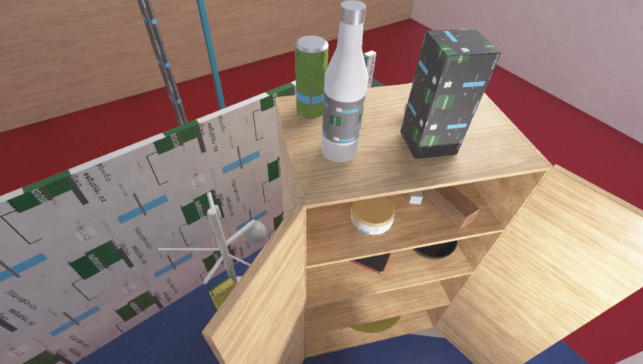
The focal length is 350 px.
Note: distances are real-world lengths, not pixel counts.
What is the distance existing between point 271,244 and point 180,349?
0.788m

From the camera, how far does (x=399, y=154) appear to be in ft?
1.923

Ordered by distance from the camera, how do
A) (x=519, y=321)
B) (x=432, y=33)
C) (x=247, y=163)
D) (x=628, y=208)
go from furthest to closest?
(x=247, y=163) → (x=519, y=321) → (x=628, y=208) → (x=432, y=33)

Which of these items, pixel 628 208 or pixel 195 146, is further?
pixel 195 146

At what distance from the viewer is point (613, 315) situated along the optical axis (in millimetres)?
2130

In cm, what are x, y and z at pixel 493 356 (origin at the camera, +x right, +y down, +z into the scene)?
(46.1, 46.7, 94.7)

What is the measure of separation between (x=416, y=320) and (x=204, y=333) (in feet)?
2.911

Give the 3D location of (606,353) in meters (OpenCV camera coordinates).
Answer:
(1.597, 0.959, 1.979)

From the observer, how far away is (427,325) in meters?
1.101

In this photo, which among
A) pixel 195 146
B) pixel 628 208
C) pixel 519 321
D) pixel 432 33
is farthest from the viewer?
pixel 195 146

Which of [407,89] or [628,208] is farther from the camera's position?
[407,89]

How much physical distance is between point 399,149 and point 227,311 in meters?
0.368

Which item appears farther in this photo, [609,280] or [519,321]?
[519,321]

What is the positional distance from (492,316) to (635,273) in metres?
0.369

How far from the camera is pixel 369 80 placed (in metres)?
1.244

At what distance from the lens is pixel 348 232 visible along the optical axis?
69.0 centimetres

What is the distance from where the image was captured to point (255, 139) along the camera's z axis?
1059mm

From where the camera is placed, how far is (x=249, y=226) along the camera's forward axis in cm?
95.7

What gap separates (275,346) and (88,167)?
0.561 meters

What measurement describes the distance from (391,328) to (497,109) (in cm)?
73.2

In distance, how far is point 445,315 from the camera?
1.021 meters

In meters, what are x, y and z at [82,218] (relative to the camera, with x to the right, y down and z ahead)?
(-0.573, 0.086, 0.844)

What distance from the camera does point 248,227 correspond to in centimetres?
95.6
